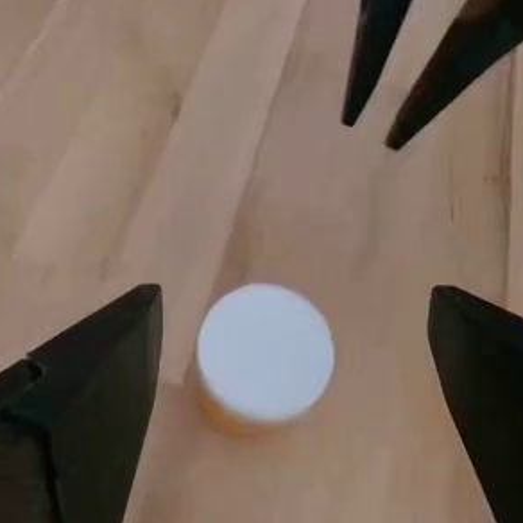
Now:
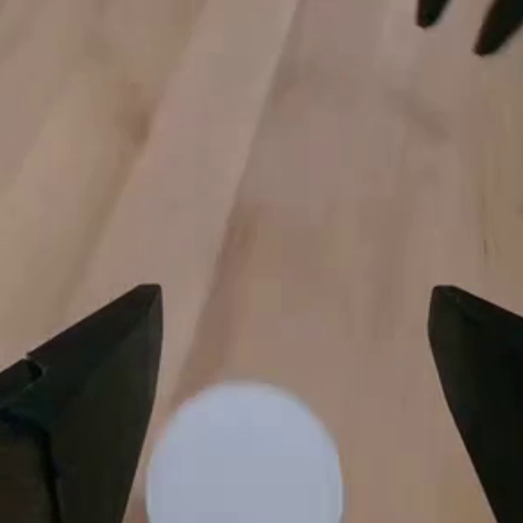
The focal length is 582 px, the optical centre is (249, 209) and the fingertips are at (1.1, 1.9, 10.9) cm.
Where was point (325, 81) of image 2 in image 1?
[325, 74]
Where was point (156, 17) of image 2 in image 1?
[185, 12]
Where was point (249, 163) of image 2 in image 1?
[261, 143]
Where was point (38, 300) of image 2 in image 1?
[97, 246]
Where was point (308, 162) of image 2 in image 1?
[310, 142]
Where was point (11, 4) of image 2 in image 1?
out of view
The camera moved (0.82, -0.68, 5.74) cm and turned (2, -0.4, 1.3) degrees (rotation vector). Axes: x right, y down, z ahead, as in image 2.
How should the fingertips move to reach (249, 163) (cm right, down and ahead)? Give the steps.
Same point in image 1: (261, 143)
Lens distortion: small
Corrected for the turn = (261, 143) rotated by (-2, 0.4, -1.3) degrees = (264, 163)
Shift in x = 264 − 249 = 15 px
Pixels from centre = 264 − 249 = 15 px
Depth = (focal length × move right − pixels from centre × move ahead) / shift = (582 × 0.82 − 15 × 5.74) / 15 = (477.24 − 86.1) / 15 = 391.14 / 15 = 26.1 cm
Right of the camera = (x − centre x) × depth / focal length = (249 − 249) × 26.1 / 582 = 0.0 cm
Down from the camera = (y − centre y) × depth / focal length = (163 − 209) × 26.1 / 582 = -2.1 cm
Offset = (right, down, depth) − fingertips = (0.0, -2.1, 26.1) − (1.1, 1.9, 10.9) = (-1.1, -4.0, 15.2) cm
Between the fingers? no
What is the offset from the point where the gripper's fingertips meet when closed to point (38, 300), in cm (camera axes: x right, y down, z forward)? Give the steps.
Same point in image 1: (97, 246)
Lens distortion: small
Corrected for the turn = (97, 246) rotated by (-2, 0.4, -1.3) degrees = (102, 270)
Shift in x = 102 − 38 = 64 px
Pixels from centre = 102 − 249 = -147 px
Depth = (focal length × move right − pixels from centre × move ahead) / shift = (582 × 0.82 − (-147) × 5.74) / 64 = (477.24 − (-843.78)) / 64 = 1321.02 / 64 = 20.6 cm
Right of the camera = (x − centre x) × depth / focal length = (38 − 249) × 20.6 / 582 = -7.5 cm
Down from the camera = (y − centre y) × depth / focal length = (300 − 209) × 20.6 / 582 = 3.2 cm
Offset = (right, down, depth) − fingertips = (-7.5, 3.2, 20.6) − (1.1, 1.9, 10.9) = (-8.6, 1.3, 9.7) cm
Between the fingers? no
